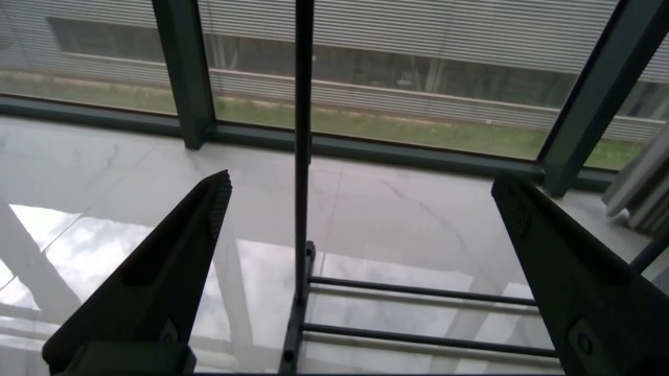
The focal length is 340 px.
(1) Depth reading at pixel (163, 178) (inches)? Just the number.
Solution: 47.9
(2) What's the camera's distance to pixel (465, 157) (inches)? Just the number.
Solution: 54.0
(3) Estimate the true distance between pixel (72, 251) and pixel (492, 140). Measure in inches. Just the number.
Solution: 58.3
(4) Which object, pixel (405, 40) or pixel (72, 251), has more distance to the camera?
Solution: pixel (405, 40)
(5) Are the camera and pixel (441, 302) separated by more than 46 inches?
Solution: no
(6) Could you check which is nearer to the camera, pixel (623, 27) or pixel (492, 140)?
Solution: pixel (623, 27)
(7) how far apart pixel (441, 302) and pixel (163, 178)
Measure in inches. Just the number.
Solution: 39.7
